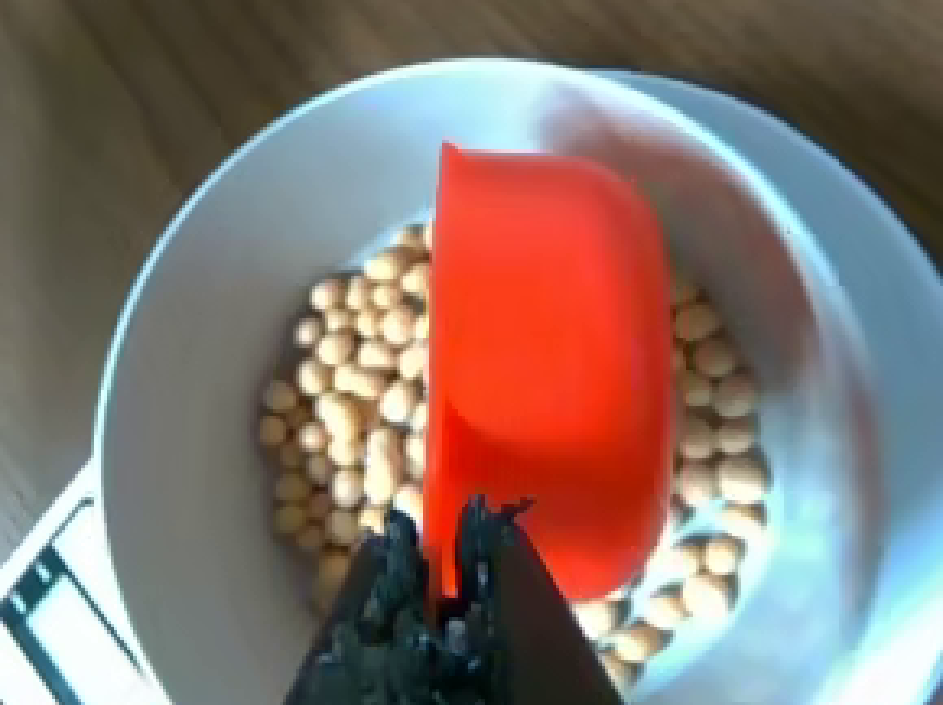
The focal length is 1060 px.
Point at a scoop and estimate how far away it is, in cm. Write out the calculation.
Pixel: (547, 261)
Edges: (431, 369), (669, 378)
Apparent span = √((669 - 431)² + (378 - 369)²) = 238 px
True span ≈ 2.8 cm
Depth = focal length · true span / apparent span = 1060 · 2.8 / 238 = 12.5 cm
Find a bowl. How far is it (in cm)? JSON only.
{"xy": [326, 183], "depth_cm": 18.8}
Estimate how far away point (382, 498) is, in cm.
19.6
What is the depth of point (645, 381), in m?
0.123
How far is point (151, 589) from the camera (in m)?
0.170
